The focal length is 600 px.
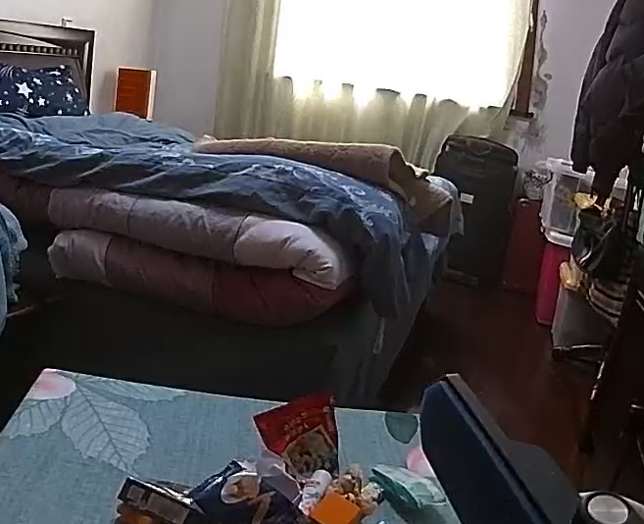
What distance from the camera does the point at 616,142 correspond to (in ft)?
5.756

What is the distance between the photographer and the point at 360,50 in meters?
3.390

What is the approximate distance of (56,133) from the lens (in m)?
2.102

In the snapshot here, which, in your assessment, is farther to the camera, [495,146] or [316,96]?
[316,96]

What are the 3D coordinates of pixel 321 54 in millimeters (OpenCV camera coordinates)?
(27, -1224, 3446)

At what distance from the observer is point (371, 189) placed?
1013mm

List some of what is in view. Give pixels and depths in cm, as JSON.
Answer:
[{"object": "bed", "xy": [181, 212], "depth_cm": 99.4}, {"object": "red pouch", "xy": [300, 430], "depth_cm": 61.2}, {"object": "small orange box", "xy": [332, 515], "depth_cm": 50.1}, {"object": "pale green wrapper", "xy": [407, 486], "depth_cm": 58.1}]

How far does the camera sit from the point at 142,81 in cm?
327.2

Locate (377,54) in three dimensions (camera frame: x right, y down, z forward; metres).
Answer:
(0.364, -1.190, 3.371)

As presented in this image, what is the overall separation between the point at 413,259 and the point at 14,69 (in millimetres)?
2010

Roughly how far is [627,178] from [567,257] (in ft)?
2.522

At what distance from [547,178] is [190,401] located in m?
2.657

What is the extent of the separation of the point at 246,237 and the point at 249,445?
0.395 meters

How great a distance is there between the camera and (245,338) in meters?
0.977

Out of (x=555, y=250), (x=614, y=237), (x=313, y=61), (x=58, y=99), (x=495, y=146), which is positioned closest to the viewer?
(x=614, y=237)

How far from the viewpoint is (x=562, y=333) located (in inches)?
96.35

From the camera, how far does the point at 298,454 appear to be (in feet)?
1.992

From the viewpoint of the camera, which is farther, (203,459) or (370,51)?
(370,51)
